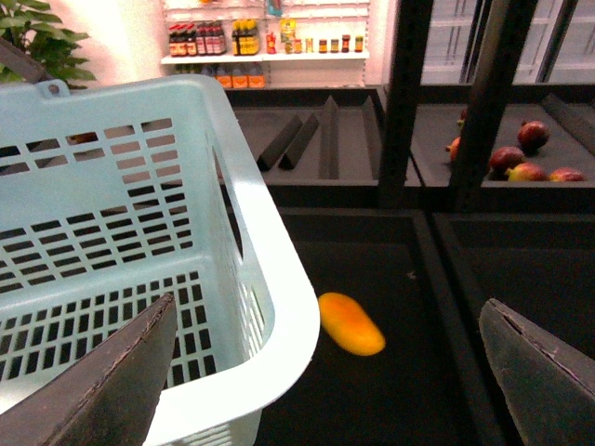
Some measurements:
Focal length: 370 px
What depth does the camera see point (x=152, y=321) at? about 8.5 centimeters
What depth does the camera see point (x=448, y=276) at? about 68.2 centimeters
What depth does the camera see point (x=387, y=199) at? about 82.0 centimeters
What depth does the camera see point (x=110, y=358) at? about 7.3 centimeters
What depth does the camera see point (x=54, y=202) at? about 33.5 centimeters
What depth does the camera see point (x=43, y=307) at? about 38.4 centimeters
